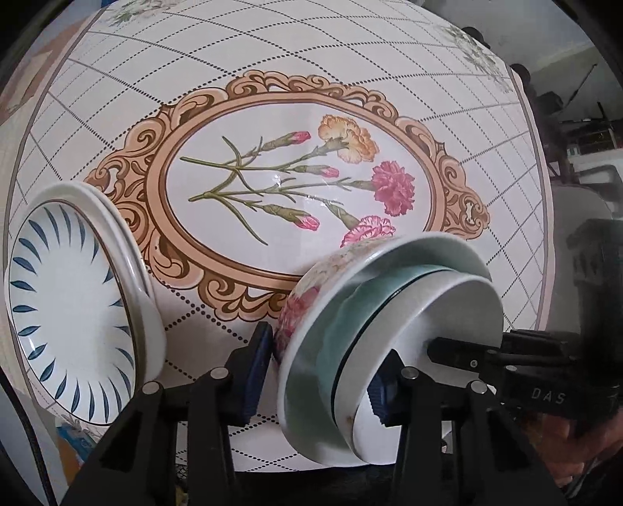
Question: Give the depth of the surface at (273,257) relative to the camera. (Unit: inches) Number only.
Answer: 6.7

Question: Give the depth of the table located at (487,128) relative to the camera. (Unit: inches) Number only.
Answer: 8.4

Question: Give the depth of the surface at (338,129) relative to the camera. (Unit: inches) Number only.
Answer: 6.9

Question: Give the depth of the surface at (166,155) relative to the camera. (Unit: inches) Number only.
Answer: 5.8

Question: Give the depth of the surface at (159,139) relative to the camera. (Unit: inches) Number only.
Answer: 5.7

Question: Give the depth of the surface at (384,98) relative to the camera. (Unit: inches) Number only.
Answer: 7.2

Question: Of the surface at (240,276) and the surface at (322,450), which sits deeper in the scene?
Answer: surface at (240,276)

